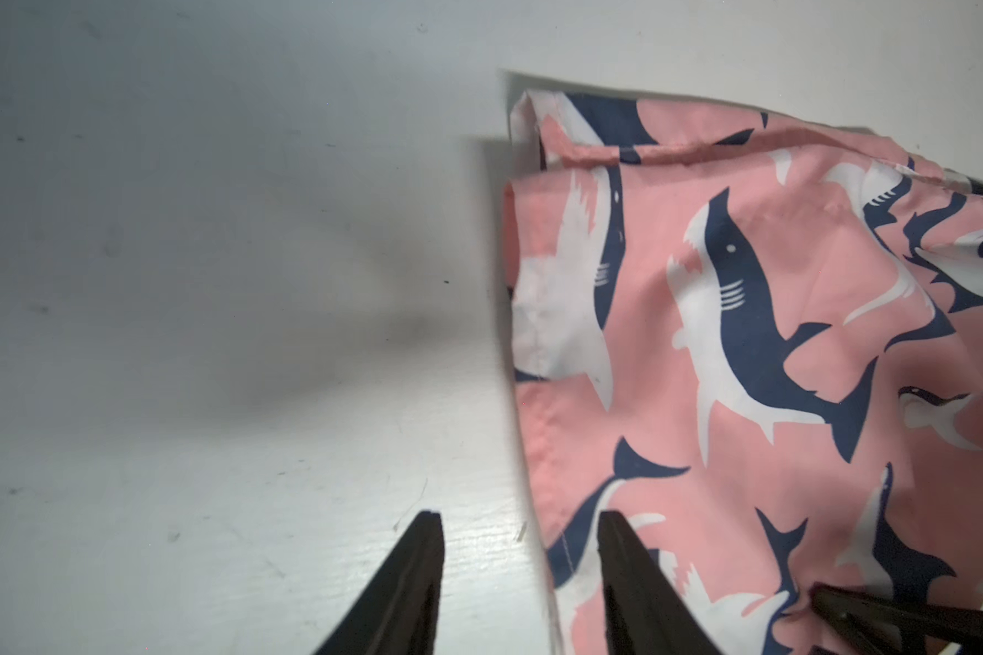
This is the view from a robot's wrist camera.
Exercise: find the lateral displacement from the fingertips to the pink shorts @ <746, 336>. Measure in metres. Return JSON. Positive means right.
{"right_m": 0.108}
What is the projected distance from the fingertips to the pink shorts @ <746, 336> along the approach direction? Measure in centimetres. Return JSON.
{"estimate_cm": 9.5}
